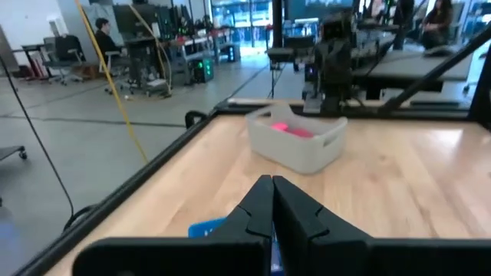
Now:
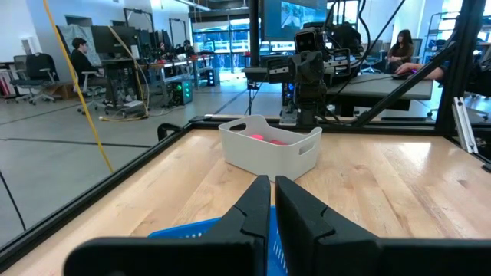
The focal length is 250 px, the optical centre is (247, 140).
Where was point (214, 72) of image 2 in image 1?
[234, 48]
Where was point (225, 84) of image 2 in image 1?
[245, 60]
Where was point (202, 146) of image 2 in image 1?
[228, 134]
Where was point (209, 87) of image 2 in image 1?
[229, 63]
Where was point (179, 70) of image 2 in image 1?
[199, 47]
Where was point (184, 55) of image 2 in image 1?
[204, 31]
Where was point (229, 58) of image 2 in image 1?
[250, 31]
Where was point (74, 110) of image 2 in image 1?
[102, 89]
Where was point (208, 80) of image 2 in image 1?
[228, 56]
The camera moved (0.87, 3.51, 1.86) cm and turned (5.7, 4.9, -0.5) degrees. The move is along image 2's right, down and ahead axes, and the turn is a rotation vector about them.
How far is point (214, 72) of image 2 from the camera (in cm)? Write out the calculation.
Same point in image 1: (234, 48)
Lens distortion: small
Corrected for the turn = (234, 48) rotated by (-5.7, -4.9, 0.5) degrees = (214, 75)
Shift in y = 75 - 72 = 3 px, too small to triangulate
Estimated depth: about 501.2 cm
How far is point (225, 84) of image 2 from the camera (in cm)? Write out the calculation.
Same point in image 1: (245, 60)
Lens distortion: small
Corrected for the turn = (245, 60) rotated by (-5.7, -4.9, 0.5) degrees = (224, 86)
Shift in y = 86 - 84 = 2 px, too small to triangulate
Estimated depth: about 524.5 cm
